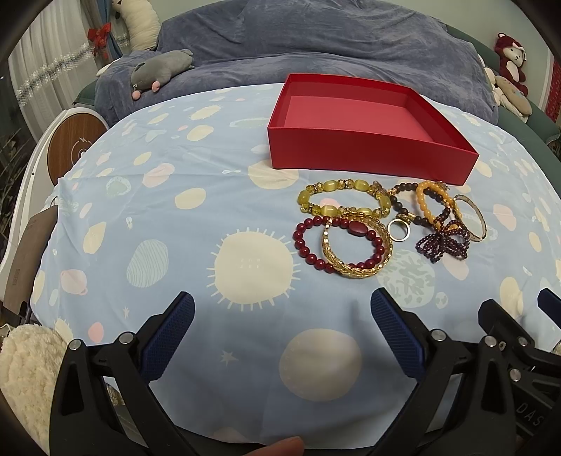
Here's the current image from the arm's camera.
1. Tell me how far into the scene the spot at pixel [342, 46] sits, measured from the camera. Say it as you would aloud.
eighty-five centimetres
2. Which sits in front relative to the camera, the spot at pixel [330, 190] or the spot at pixel [288, 58]?
the spot at pixel [330, 190]
3. Estimate depth: the spot at pixel [363, 240]. Say it as you would aloud.
sixteen centimetres
4. Between the spot at pixel [102, 179] and the spot at pixel [277, 272], which is at greater depth?
the spot at pixel [102, 179]
5. Camera distance of the spot at pixel [125, 86]? Say it as you would aloud.
seventy-three centimetres
6. What's the spatial distance between the spot at pixel [363, 240] and the spot at pixel [125, 86]? Say it as you would aloud.
one hundred thirty centimetres
